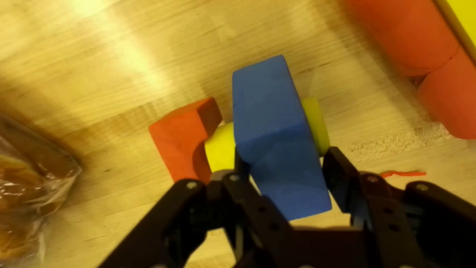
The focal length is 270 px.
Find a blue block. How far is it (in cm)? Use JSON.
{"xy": [273, 135], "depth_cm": 13.7}
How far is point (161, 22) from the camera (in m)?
0.222
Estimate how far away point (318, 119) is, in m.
0.161
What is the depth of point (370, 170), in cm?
28.6
